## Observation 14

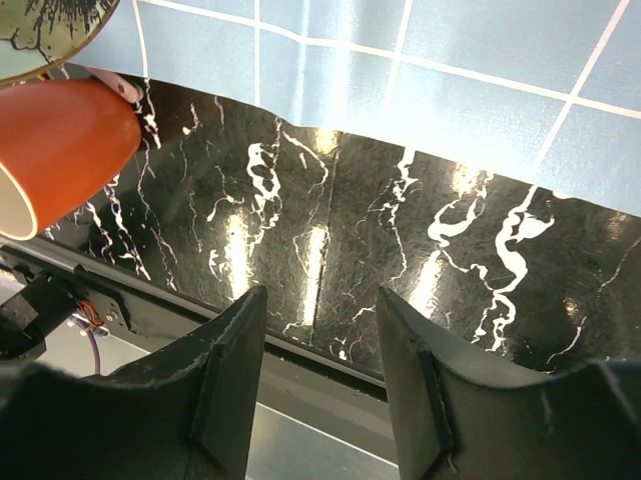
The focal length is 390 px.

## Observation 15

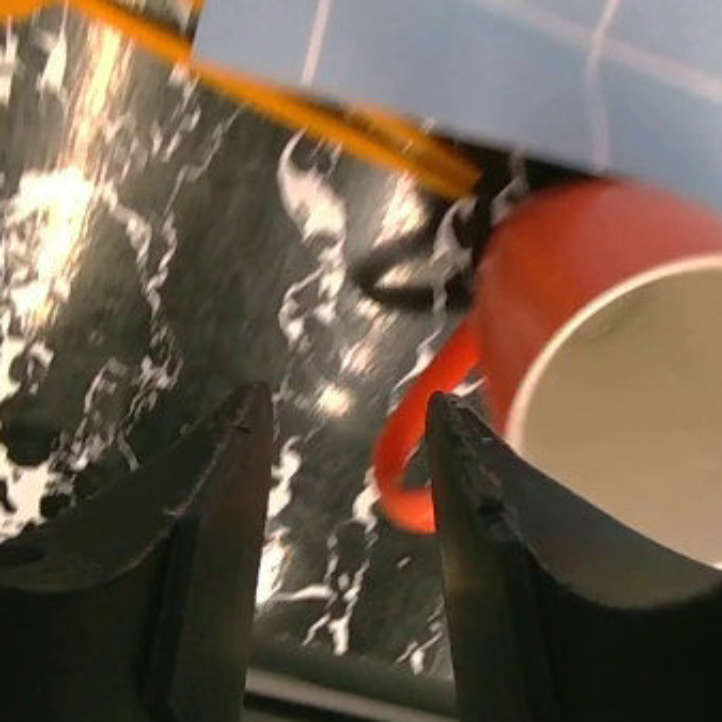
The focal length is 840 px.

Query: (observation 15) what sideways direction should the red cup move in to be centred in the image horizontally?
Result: left
